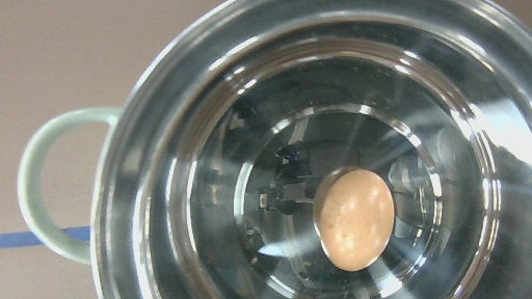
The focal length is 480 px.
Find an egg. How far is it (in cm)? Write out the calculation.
Location: (354, 207)
Edge pixels: (354, 168), (354, 270)
Apparent span = 270 - 168 = 102 px
Actual span: about 6.2 cm
Distance from the camera = focal length * actual span / apparent span = 480 * 6.2 / 102 = 29.2 cm
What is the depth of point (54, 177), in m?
0.327
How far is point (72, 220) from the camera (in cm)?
33.2
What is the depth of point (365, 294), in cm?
31.4
